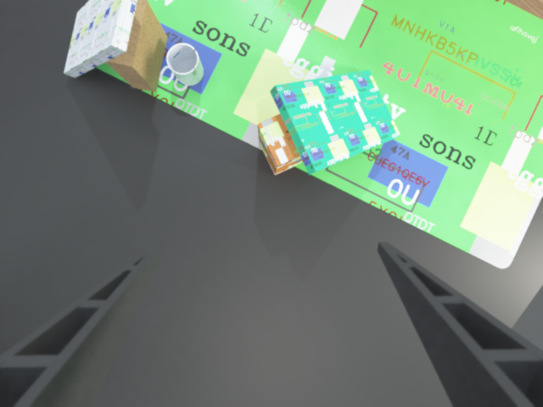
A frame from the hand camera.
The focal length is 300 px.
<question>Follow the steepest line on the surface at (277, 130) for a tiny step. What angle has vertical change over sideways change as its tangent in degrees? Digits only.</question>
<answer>0</answer>
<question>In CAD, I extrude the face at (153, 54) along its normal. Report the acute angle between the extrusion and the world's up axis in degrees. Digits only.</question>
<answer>90</answer>
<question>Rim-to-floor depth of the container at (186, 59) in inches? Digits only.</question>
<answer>1.3</answer>
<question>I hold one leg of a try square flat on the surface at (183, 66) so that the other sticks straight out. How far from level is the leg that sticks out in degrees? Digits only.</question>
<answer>89</answer>
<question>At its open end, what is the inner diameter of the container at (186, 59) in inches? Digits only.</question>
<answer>1.5</answer>
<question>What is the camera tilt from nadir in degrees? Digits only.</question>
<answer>2</answer>
